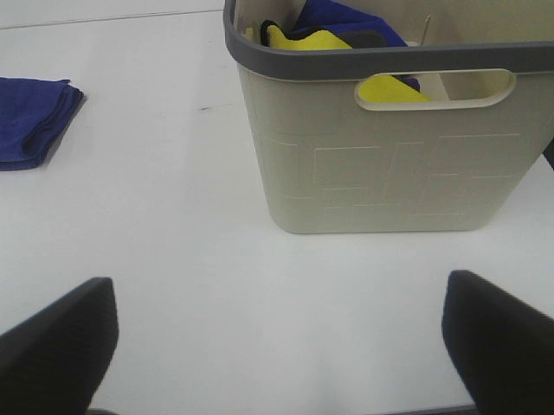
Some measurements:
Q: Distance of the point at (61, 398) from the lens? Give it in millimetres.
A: Somewhere near 92 mm.
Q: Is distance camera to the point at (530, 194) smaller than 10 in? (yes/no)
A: No.
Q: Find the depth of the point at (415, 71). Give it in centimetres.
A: Roughly 24.8 cm from the viewpoint.
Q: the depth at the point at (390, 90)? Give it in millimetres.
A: Somewhere near 461 mm.
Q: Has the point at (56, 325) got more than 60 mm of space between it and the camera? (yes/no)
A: Yes.
